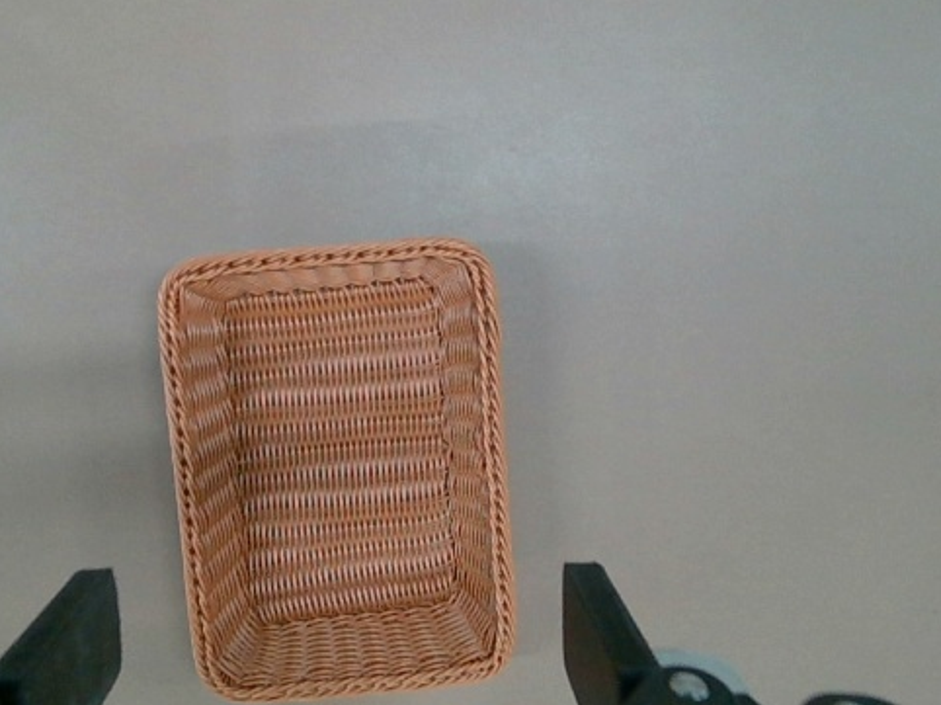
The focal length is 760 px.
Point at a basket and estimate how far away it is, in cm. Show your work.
Location: (332, 373)
Endpoints: (322, 249), (359, 692)
Apparent size = √((359 - 322)² + (692 - 249)²) = 445 px
Actual size ≈ 33.6 cm
Distance = focal length × actual size / apparent size = 760 × 33.6 / 445 = 57.4 cm
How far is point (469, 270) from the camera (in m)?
0.551
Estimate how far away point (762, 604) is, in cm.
63.2
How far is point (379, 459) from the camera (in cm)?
61.3
